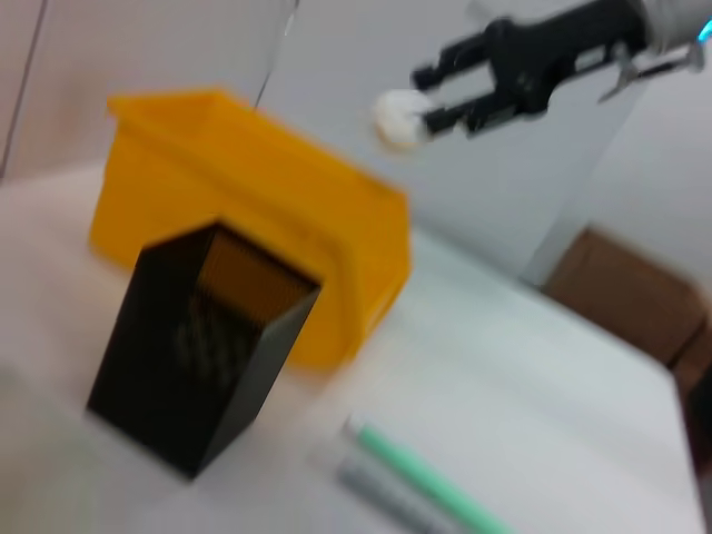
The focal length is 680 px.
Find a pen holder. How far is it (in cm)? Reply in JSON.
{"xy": [201, 335], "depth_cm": 32.2}
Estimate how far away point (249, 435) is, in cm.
40.3
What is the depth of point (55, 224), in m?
0.502
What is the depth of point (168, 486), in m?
0.345
